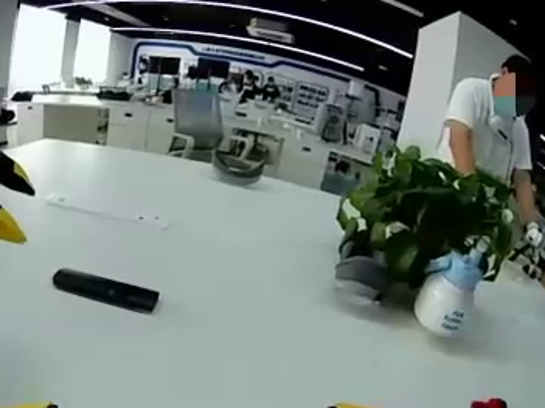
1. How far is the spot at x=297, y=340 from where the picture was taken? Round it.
Measured from the camera, the spot at x=297, y=340 is 41 cm away.
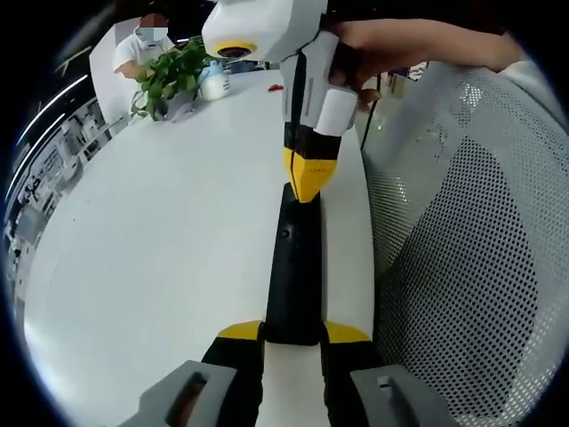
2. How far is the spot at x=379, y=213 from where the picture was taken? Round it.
Measured from the camera, the spot at x=379, y=213 is 19 cm away.
